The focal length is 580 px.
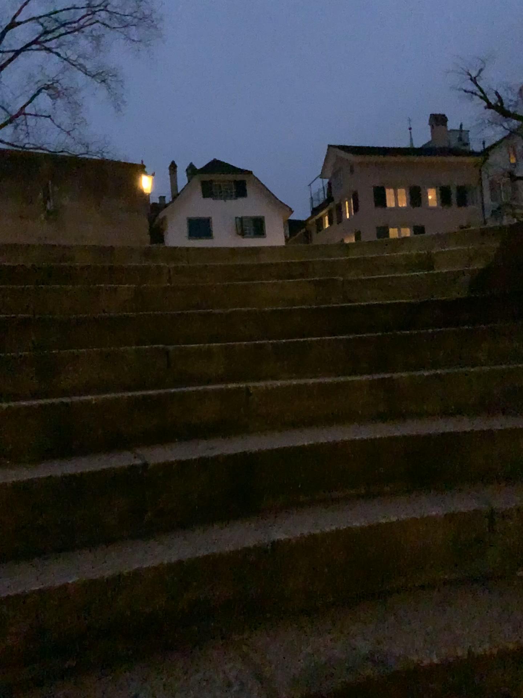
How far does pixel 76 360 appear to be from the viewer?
2264mm

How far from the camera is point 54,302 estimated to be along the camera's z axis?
8.89ft

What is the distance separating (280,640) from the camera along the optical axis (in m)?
1.23

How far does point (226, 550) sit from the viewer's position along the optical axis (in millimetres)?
1348

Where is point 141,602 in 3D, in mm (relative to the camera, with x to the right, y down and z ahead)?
(-257, 565, 1253)

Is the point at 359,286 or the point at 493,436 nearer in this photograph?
the point at 493,436

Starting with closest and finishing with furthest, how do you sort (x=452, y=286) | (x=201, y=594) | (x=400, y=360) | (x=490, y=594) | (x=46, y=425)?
(x=201, y=594) → (x=490, y=594) → (x=46, y=425) → (x=400, y=360) → (x=452, y=286)

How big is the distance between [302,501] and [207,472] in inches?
11.8

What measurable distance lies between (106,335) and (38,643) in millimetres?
1472

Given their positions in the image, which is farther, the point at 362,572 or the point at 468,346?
the point at 468,346

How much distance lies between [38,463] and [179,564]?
0.56 m

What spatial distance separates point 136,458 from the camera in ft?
5.31

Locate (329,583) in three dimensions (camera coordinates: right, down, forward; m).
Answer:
(0.17, 0.59, 1.41)

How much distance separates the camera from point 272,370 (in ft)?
7.72

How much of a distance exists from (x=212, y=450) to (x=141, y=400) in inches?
16.3

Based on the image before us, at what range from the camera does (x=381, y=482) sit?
1.80 m

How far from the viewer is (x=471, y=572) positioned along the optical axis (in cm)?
148

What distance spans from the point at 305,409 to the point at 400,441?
396 mm

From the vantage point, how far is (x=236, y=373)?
232 cm

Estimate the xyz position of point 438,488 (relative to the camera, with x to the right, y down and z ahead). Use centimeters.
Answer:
(55, 45, 178)

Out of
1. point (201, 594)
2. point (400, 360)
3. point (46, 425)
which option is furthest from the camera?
point (400, 360)

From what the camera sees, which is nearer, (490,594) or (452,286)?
(490,594)

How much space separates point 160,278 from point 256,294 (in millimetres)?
526
